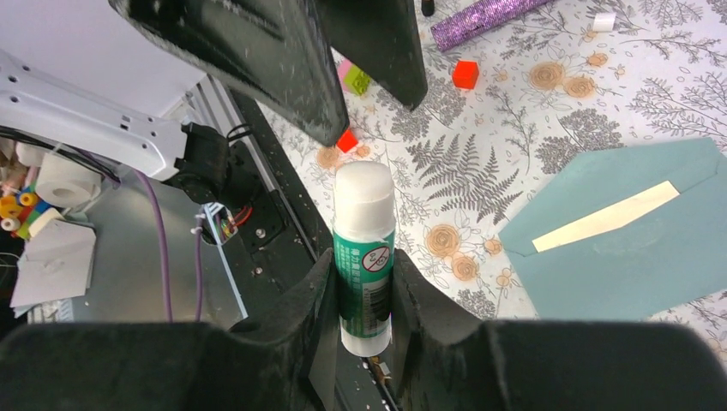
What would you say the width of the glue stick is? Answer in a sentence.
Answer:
It measures about 1.8 centimeters.
